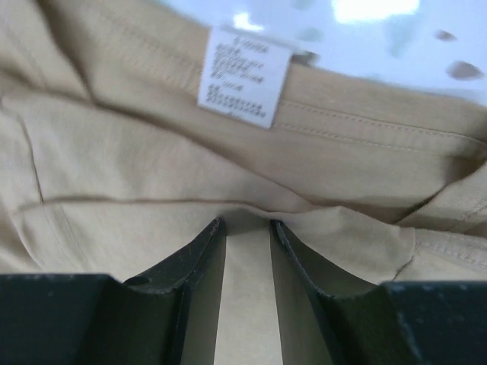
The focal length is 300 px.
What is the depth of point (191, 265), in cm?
8.5
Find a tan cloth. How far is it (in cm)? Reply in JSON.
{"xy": [114, 163], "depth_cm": 14.3}
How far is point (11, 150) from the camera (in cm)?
14.9
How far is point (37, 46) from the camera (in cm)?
12.7
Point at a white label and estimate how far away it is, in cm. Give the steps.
Position in the image: (246, 66)
Opposite edges: (203, 65), (281, 88)
Span in pixels = sqrt((281 - 203)^2 + (88 - 65)^2) = 81 px
Physical span: about 3.3 cm
Depth = focal length * physical span / span in pixels = 300 * 3.3 / 81 = 12.2 cm
